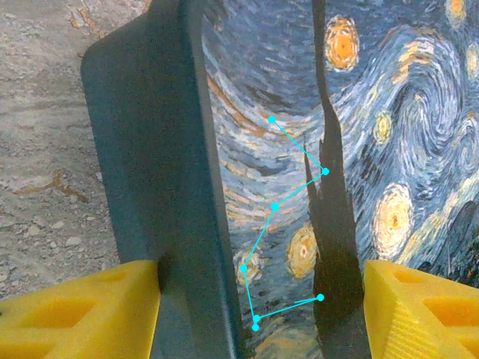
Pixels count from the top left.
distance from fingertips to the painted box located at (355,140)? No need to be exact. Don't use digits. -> Five centimetres
